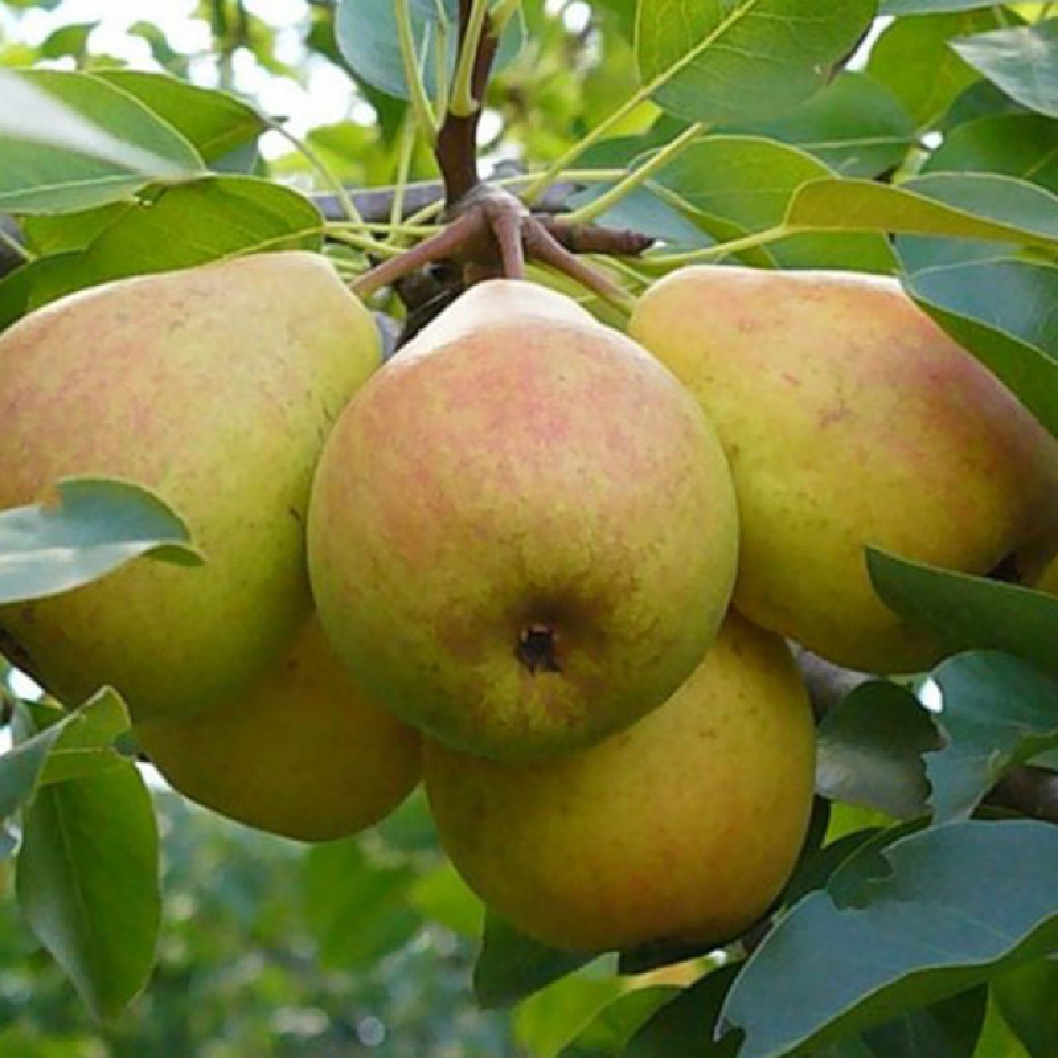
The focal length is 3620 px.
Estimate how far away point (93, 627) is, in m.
0.614
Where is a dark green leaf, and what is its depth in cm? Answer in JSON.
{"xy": [93, 882], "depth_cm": 72.3}
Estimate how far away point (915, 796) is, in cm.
67.4
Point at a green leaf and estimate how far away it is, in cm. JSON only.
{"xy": [184, 234], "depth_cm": 68.3}
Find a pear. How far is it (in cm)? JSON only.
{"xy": [523, 527], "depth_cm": 59.3}
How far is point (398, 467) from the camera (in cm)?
60.2
